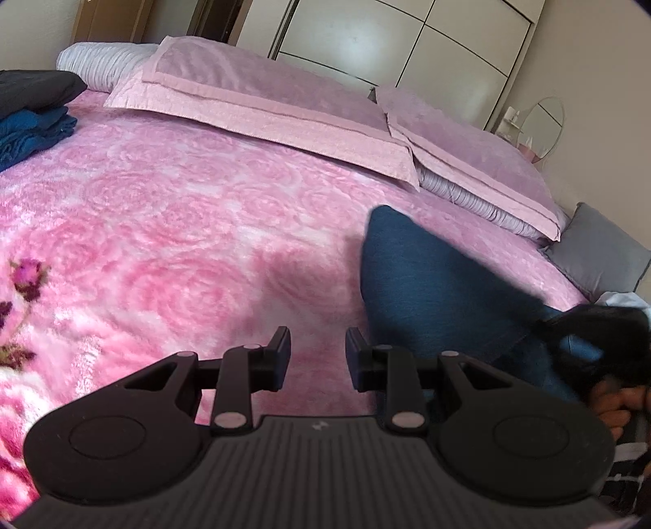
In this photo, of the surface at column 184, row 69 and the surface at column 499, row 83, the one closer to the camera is the surface at column 184, row 69.
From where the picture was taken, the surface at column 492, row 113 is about 172.9 cm away.
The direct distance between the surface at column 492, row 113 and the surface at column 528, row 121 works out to 37.3 cm.
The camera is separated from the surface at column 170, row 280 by 22.3 cm.
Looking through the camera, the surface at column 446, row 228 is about 62.2 cm away.
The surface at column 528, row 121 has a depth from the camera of 141.2 cm.
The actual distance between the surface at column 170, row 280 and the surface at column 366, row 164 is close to 51.4 cm.
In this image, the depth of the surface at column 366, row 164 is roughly 63.1 cm.
